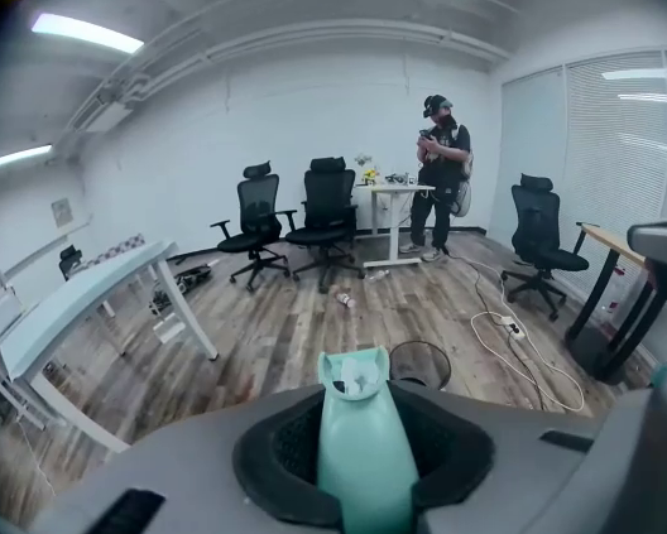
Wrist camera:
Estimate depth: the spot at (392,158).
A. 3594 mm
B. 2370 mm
B.

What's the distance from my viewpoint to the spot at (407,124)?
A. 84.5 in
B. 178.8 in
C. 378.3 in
A.

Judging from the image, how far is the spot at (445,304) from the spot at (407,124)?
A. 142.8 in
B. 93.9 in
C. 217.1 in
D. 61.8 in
B.

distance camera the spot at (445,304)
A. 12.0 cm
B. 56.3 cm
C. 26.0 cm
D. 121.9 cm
D.

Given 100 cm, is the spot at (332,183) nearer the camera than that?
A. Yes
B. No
B.

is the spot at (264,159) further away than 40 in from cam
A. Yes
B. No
A.

